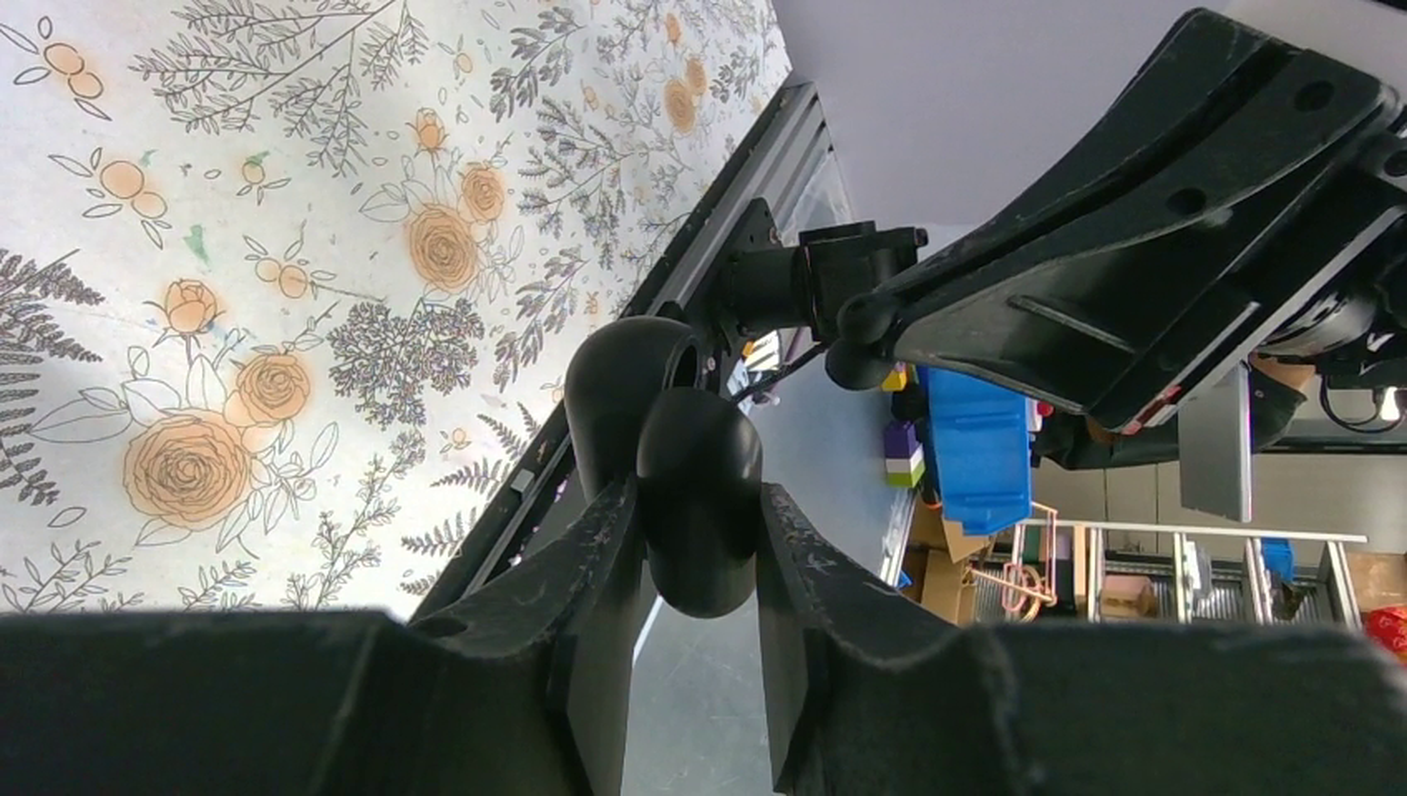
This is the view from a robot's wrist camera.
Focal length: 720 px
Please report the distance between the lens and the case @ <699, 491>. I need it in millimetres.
124 mm
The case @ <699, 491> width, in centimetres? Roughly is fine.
2 cm
